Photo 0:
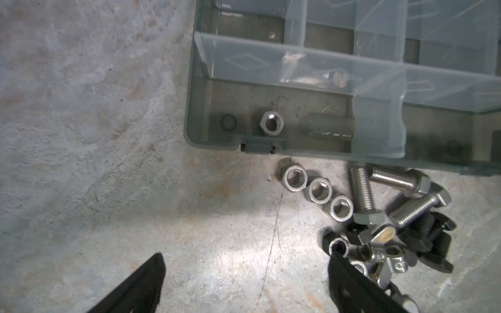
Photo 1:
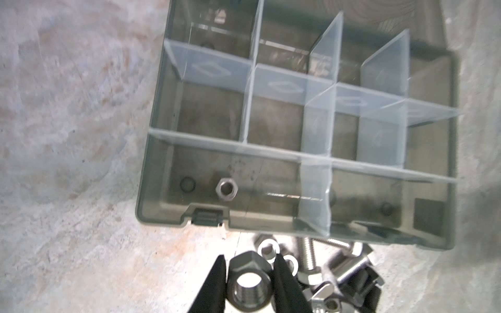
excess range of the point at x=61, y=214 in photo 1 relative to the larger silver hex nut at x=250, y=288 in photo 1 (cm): 7.4
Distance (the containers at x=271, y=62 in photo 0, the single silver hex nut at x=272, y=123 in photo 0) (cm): 5.2
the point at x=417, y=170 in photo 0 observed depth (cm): 17.0
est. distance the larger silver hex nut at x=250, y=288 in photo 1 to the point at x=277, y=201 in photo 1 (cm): 11.1
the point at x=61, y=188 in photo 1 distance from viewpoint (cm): 16.8
